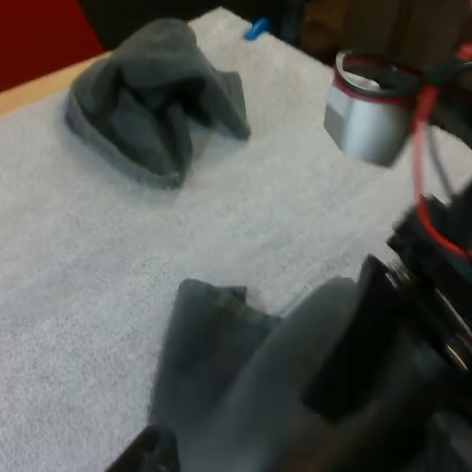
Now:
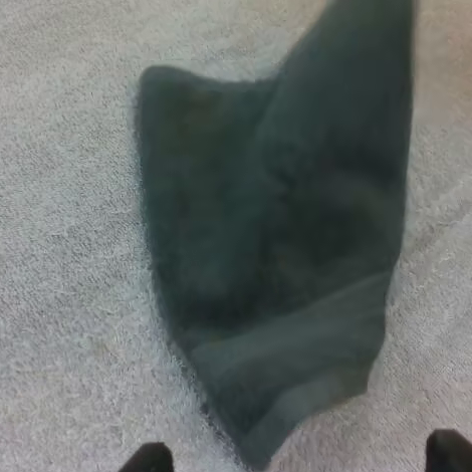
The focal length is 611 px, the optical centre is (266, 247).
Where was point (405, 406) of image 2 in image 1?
out of view
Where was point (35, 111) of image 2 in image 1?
[108, 326]
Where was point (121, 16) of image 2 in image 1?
[173, 230]
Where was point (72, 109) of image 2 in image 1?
[139, 319]
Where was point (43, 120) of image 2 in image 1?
[115, 333]
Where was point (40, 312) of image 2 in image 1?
out of view
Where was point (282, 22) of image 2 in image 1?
[312, 212]
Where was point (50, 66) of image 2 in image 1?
[118, 284]
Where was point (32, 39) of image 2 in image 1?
[101, 263]
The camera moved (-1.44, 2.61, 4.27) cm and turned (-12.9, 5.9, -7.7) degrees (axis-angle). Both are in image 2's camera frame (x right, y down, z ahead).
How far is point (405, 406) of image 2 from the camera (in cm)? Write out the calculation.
Match in image 1: out of view, so can't triangulate
Depth by eye ≈ 35.3 cm
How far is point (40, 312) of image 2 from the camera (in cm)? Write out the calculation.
Match in image 1: out of view, so can't triangulate
Depth by eye ≈ 34.1 cm
